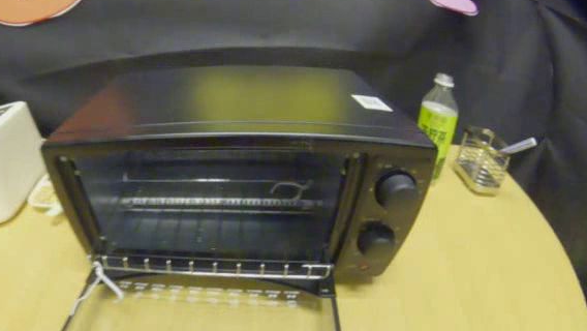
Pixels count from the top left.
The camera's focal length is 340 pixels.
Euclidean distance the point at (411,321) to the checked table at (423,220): Not in frame
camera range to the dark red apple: Not in frame
